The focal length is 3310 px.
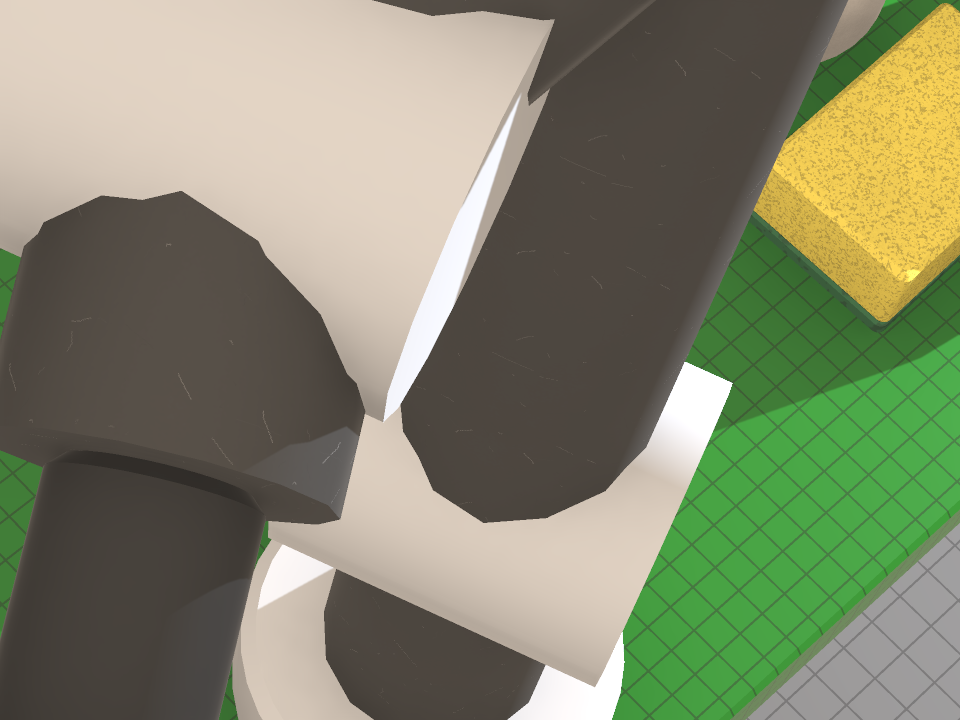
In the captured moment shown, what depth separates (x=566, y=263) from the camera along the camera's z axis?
70.6 cm

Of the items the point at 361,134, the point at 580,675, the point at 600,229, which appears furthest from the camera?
the point at 580,675

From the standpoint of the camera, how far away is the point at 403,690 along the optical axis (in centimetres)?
90.6

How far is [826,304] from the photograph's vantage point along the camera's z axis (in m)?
1.06

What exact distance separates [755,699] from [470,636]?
0.16 meters

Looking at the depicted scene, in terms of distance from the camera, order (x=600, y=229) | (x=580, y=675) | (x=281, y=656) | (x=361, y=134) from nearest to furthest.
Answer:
(x=361, y=134)
(x=600, y=229)
(x=580, y=675)
(x=281, y=656)

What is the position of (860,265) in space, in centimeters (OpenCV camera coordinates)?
(12.0, -3.0, 104.1)

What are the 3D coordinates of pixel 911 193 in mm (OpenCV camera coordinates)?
(136, -52, 1043)

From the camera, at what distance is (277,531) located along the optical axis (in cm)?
83.7

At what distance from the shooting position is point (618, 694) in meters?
0.95

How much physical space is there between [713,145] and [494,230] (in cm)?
6.9

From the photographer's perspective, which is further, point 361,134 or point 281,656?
point 281,656

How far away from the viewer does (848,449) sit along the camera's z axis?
1.04 metres

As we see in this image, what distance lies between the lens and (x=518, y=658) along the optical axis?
88.9 centimetres

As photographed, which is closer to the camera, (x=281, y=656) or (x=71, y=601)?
(x=71, y=601)

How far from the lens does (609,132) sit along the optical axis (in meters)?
0.66

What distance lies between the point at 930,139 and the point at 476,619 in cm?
29.8

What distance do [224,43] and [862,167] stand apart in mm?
517

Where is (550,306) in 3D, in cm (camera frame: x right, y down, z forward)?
(1.5, -1.2, 72.1)

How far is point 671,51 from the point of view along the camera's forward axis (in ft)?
2.08

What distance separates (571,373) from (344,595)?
179 millimetres

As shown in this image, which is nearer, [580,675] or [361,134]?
[361,134]

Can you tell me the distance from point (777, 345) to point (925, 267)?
5.4 centimetres
